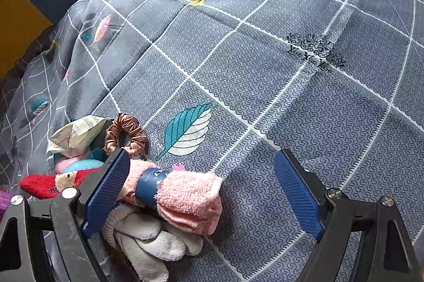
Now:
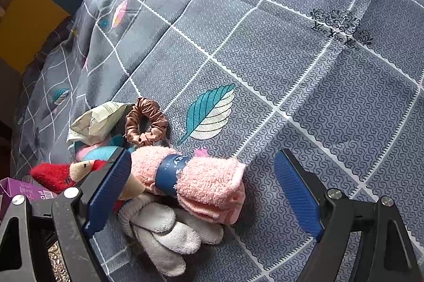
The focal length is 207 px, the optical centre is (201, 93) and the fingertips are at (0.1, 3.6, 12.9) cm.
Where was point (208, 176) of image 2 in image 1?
[188, 187]
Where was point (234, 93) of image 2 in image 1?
[211, 112]
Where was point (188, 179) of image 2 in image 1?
[168, 189]
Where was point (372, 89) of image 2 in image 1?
[343, 108]
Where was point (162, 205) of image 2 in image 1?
[144, 215]
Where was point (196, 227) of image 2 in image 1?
[178, 235]
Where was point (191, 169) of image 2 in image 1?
[171, 180]
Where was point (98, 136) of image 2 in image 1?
[77, 149]
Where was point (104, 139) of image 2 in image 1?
[83, 152]
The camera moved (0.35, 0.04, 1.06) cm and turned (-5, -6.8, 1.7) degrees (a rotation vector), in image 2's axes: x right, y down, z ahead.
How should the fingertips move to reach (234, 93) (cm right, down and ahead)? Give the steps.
Same point in image 1: (211, 112)
Lens distortion: small
Corrected for the turn = (211, 112) rotated by (5, 6.8, -1.7) degrees = (236, 93)
Shift in x = 236 - 234 = 2 px, too small to triangulate
Estimated depth ≈ 21.2 cm
Right of the camera = (x - centre x) · depth / focal length = (234 - 201) · 21.2 / 207 = 3.4 cm
Down from the camera = (y - centre y) · depth / focal length = (93 - 93) · 21.2 / 207 = 0.0 cm
From the fingertips = (right, down, depth) - fingertips = (3.4, 0.0, 21.2) - (0.1, 3.6, 12.9) = (3.3, -3.6, 8.3) cm
Between the fingers? no
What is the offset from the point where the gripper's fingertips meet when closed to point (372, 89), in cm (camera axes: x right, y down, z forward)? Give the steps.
Same point in image 1: (343, 108)
Lens distortion: too large to triangulate
Estimated depth ≈ 13.5 cm
Right of the camera ≈ 14.9 cm
Down from the camera ≈ -0.3 cm
From the fingertips = (right, down, depth) - fingertips = (14.9, -0.3, 13.5) - (0.1, 3.6, 12.9) = (14.8, -3.9, 0.6) cm
Between the fingers? no
